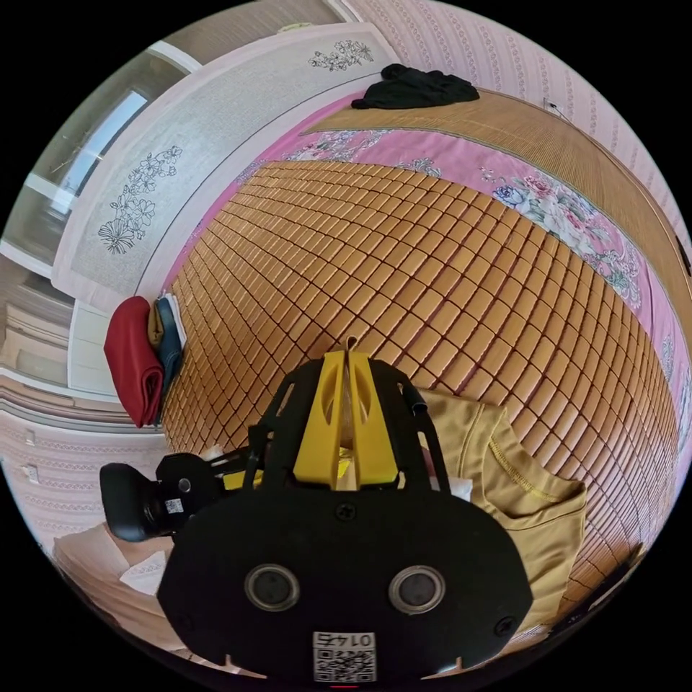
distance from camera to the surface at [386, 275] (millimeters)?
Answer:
Approximately 223 mm.
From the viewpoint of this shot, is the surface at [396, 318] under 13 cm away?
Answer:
no
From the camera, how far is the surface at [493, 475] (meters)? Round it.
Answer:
The camera is 0.14 m from the surface at [493, 475].
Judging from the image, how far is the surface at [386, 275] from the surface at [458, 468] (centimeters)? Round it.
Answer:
I get 22 cm.
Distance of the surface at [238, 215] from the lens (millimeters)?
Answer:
Depth: 401 mm.
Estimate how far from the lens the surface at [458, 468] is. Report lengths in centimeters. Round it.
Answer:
About 16 cm from the camera.
